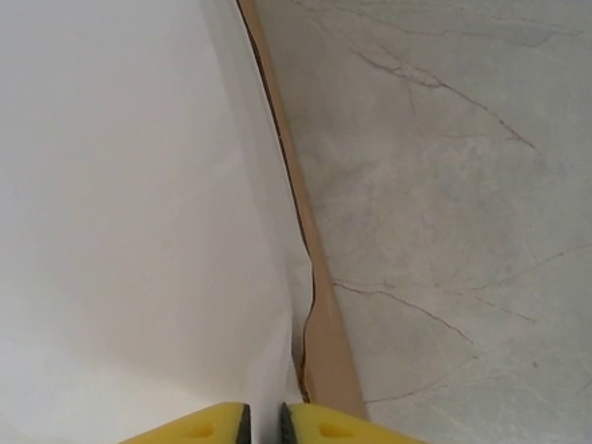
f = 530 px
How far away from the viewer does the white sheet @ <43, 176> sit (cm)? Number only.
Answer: 14.1
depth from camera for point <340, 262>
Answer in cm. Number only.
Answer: 15.4
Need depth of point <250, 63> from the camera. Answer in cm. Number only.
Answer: 14.0
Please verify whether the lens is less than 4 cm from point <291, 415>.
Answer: no
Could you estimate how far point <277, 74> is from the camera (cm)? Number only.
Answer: 14.7
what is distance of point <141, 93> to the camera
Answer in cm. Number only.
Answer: 13.9
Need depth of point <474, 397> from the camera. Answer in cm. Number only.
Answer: 15.3
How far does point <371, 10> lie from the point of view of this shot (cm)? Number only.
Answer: 13.9
